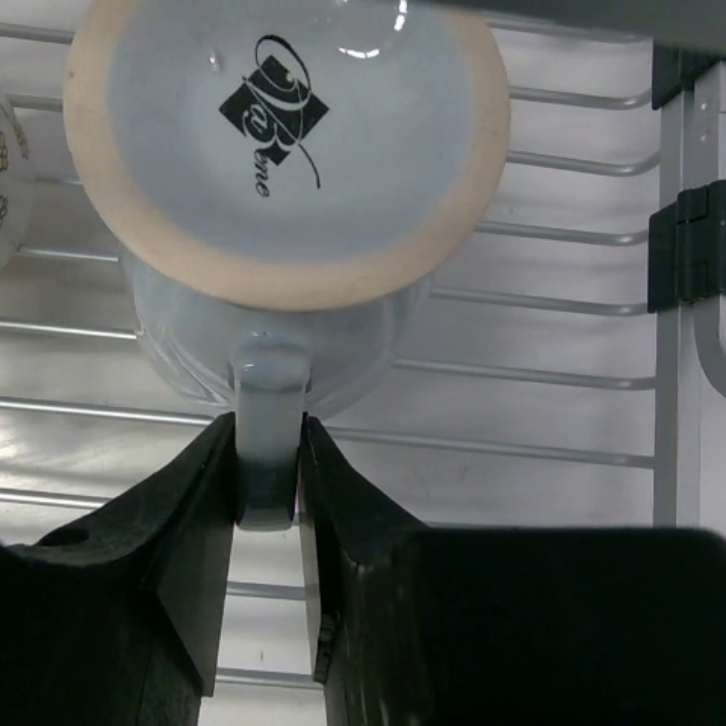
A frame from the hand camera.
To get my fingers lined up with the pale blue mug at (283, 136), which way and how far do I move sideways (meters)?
0.005 m right
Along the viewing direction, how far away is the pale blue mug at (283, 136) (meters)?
0.092 m
